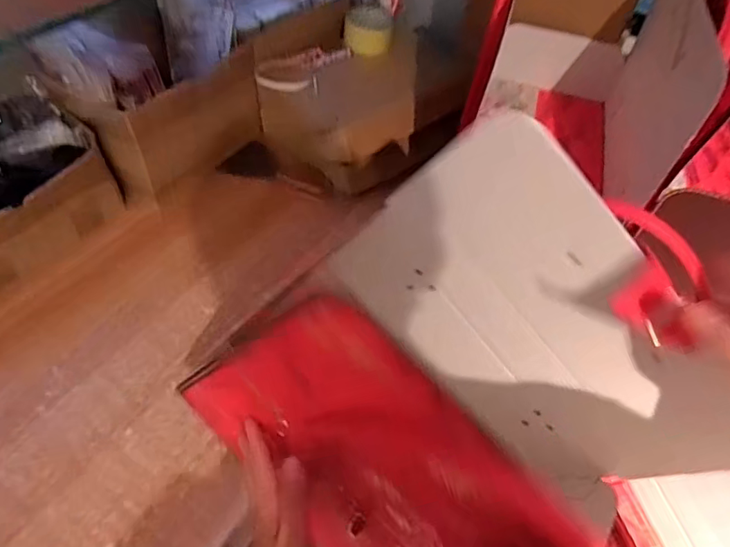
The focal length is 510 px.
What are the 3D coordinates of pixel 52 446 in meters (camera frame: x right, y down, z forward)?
(-0.335, 0.184, 0.552)

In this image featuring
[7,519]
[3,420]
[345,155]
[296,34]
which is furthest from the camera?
[296,34]

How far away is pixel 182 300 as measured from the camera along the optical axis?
0.676 meters

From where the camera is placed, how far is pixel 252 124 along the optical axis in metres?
0.838

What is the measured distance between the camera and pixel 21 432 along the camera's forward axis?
55.6 centimetres

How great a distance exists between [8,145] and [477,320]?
0.611 m

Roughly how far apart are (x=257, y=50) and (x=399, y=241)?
1.628ft

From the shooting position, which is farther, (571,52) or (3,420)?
(571,52)

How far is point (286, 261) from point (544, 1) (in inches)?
21.67

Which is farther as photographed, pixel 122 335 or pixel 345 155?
pixel 345 155

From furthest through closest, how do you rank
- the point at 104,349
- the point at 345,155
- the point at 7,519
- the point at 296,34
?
the point at 296,34
the point at 345,155
the point at 104,349
the point at 7,519

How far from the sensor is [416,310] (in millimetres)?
532

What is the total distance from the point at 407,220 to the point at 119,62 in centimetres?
40.3

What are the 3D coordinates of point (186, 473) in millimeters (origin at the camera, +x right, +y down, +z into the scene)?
(-189, 211, 548)

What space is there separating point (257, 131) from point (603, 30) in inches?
21.89

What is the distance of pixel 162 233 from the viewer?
0.736 m

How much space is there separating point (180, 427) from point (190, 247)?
0.858ft

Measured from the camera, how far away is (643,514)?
0.855 m

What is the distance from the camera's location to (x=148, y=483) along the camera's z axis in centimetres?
54.2

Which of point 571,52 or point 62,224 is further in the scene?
point 571,52

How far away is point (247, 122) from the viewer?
0.830 m

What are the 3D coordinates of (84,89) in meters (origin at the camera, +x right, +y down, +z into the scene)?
(-0.349, -0.231, 0.629)

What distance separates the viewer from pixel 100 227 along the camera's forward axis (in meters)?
0.724
